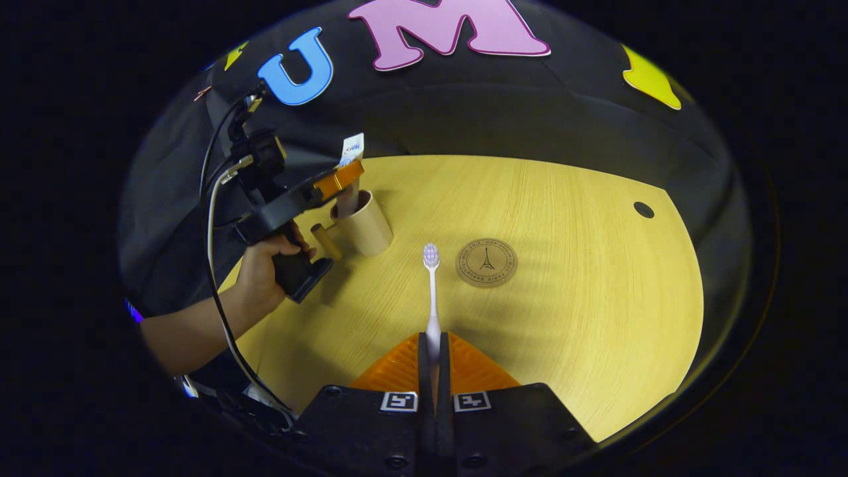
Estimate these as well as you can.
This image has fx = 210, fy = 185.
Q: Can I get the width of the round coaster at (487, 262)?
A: around 93 millimeters
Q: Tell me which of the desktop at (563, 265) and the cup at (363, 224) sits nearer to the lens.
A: the desktop
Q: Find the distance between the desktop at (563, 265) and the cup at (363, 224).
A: around 316 millimeters
